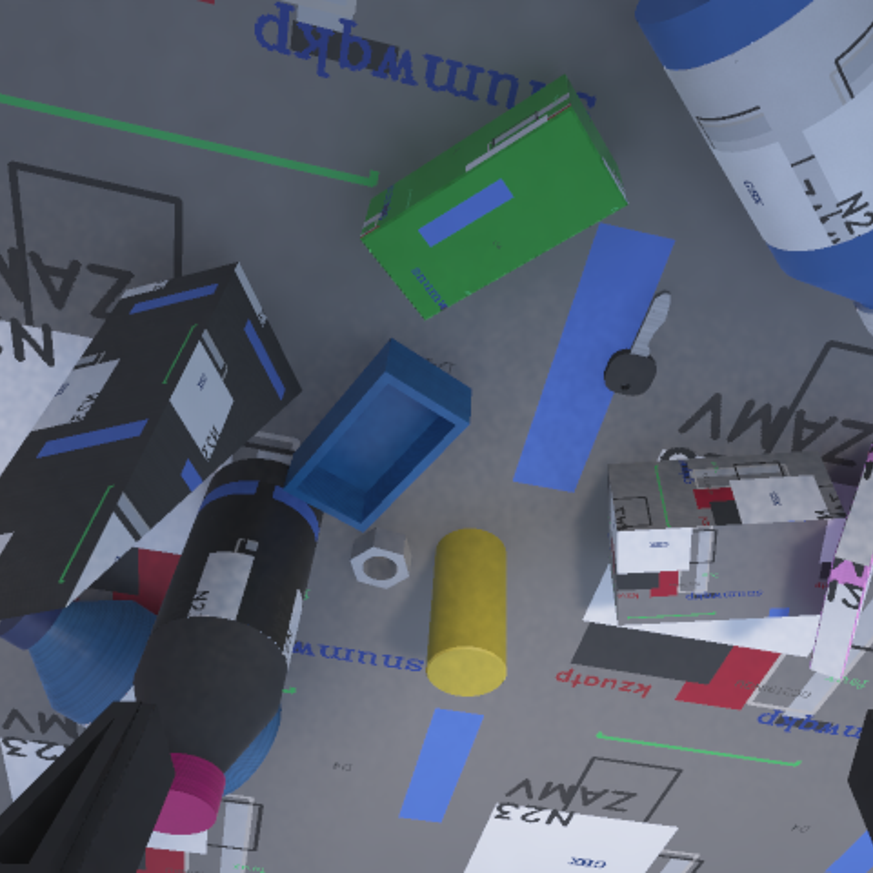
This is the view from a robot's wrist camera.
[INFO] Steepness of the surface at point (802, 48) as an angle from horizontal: 5 deg
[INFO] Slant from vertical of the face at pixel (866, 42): 55 deg
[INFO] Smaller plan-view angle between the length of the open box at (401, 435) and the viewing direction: 32 deg
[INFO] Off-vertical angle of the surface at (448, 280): 90 deg
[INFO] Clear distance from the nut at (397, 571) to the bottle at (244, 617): 2 centimetres
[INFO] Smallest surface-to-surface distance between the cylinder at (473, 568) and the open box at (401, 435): 4 centimetres
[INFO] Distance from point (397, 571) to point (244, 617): 10 centimetres
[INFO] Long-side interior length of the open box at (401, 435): 7 centimetres
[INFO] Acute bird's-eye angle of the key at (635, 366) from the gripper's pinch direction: 74 deg
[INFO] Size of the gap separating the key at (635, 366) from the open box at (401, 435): 6 centimetres
